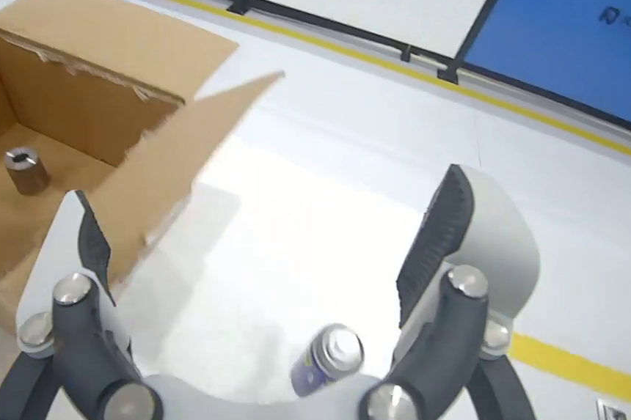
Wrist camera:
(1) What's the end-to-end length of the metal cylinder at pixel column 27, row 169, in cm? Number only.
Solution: 6.1
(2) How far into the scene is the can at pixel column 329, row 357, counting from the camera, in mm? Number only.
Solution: 275
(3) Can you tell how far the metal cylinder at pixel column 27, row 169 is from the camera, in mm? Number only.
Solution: 410
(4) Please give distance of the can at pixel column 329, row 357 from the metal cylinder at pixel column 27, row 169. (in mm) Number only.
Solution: 384
